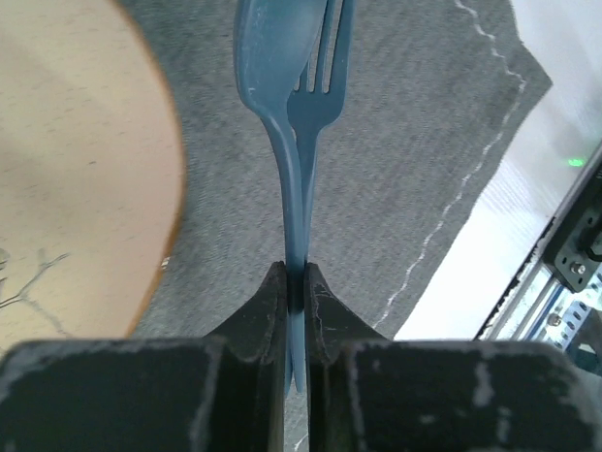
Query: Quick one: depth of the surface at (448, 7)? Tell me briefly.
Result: Looks like 21.1 centimetres.
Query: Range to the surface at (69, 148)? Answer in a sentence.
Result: I'd say 13.9 centimetres.
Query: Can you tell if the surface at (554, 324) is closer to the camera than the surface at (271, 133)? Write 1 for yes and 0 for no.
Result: 0
